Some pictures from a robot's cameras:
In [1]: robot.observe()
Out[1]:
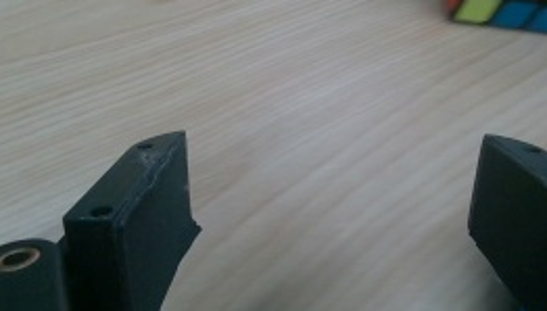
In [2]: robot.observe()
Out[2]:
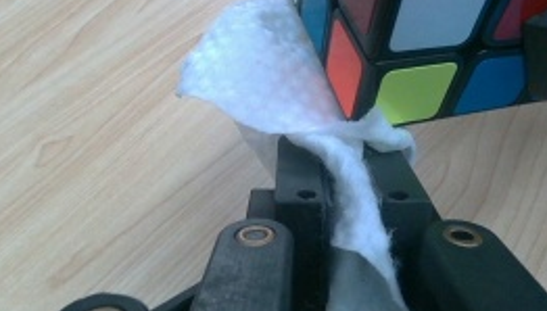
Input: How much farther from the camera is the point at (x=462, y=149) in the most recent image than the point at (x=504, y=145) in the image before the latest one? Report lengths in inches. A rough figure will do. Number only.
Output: 5
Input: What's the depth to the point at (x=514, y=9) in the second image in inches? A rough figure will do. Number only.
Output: 3
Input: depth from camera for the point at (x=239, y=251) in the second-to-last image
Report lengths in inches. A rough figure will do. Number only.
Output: 6
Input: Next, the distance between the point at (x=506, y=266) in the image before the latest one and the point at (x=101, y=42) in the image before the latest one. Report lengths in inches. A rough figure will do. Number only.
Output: 7
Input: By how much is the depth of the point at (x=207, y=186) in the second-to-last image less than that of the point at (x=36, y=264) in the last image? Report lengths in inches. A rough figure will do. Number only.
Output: 1
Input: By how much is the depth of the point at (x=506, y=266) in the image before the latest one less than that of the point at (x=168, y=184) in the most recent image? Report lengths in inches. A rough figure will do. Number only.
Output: 5
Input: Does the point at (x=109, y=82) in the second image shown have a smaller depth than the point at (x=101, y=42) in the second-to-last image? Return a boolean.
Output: false
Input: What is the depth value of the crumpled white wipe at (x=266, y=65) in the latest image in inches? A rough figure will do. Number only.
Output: 4
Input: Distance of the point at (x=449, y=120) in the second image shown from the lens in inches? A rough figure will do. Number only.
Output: 9
